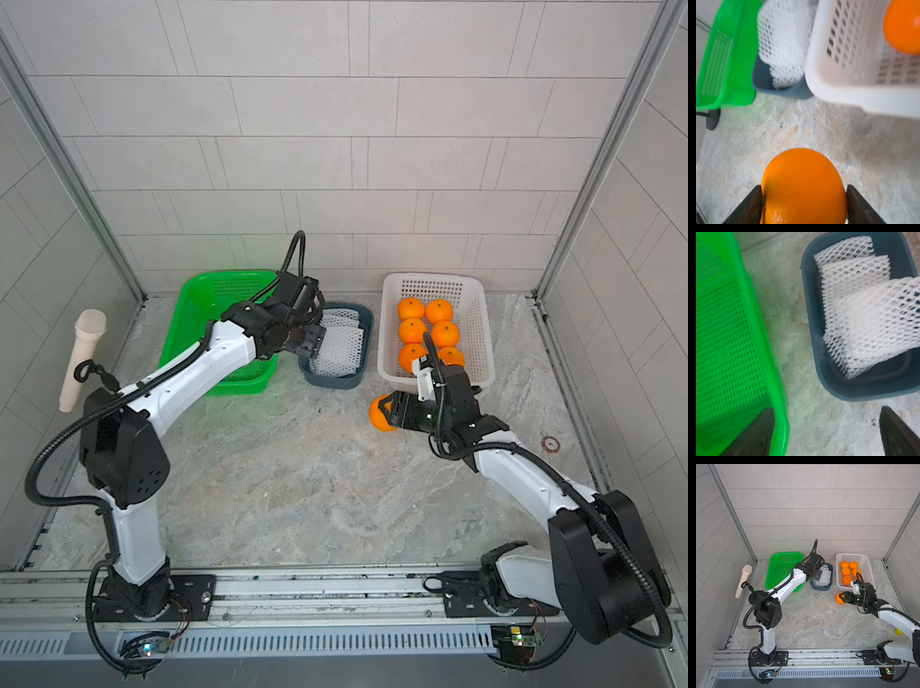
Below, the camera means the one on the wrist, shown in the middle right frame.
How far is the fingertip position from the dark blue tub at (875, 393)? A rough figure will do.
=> 13 centimeters.
